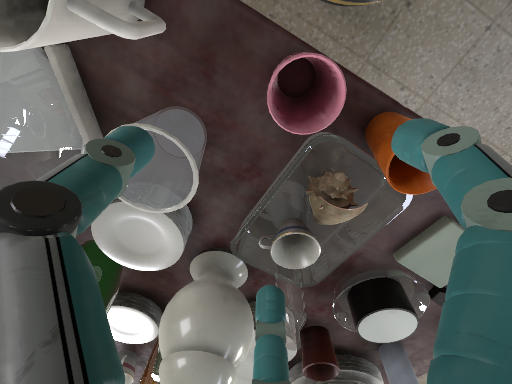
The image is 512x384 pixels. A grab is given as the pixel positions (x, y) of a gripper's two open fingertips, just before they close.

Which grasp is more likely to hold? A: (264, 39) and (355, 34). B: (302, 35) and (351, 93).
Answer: B

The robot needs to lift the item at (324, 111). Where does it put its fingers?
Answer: [[269, 123], [348, 96]]

